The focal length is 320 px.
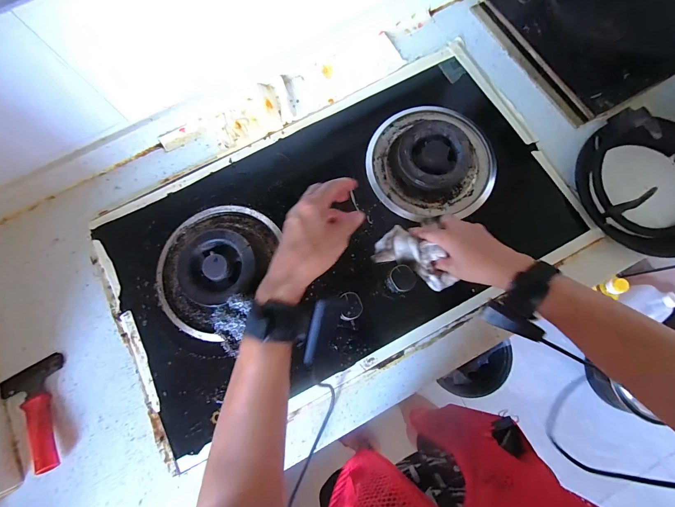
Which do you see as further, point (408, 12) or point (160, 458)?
point (408, 12)

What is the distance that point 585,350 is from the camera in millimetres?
340

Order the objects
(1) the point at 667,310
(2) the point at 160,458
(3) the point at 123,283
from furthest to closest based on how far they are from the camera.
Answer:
(1) the point at 667,310 → (3) the point at 123,283 → (2) the point at 160,458

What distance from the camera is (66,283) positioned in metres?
0.54

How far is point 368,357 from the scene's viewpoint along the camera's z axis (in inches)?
19.01

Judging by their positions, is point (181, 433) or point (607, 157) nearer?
point (181, 433)

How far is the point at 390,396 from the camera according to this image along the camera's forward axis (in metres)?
0.48

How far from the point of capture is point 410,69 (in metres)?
0.60

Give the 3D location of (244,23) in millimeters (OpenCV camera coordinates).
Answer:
(-168, -414, 570)

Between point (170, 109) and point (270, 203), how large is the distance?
24.3 cm

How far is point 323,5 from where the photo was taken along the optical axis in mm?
593

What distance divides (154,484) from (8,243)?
1.510ft

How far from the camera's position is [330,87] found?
59.6cm

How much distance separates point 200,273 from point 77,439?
11.98 inches

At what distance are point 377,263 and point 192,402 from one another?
350mm

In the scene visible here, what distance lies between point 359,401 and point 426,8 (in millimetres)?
727

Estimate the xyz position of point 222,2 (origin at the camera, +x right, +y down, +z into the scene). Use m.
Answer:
(-0.197, -0.428, 0.540)

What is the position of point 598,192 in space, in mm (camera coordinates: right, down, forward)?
(426, -99, 516)

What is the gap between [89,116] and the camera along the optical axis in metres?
0.54

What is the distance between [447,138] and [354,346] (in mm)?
373

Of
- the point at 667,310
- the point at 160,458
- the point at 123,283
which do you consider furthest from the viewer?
the point at 667,310

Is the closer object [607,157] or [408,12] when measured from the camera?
[607,157]

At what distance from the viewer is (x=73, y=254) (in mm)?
548
